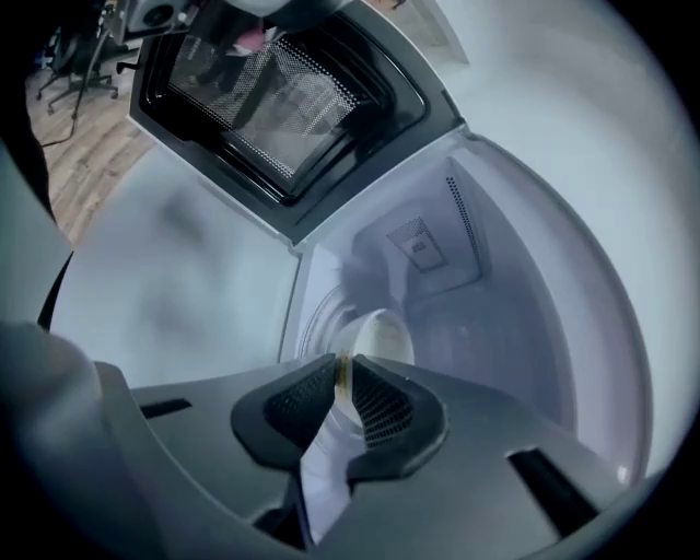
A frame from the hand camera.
What's the depth of point (313, 213) in this frame?
a: 190 mm
b: 287 mm
c: 83 mm
d: 126 mm
a
How far is point (434, 198) from point (313, 213)?
a: 64 mm
b: 135 mm
b
What is the distance between point (476, 308) and point (380, 178), measured point to point?
a: 639 mm
b: 423 mm
c: 281 mm
d: 964 mm
c
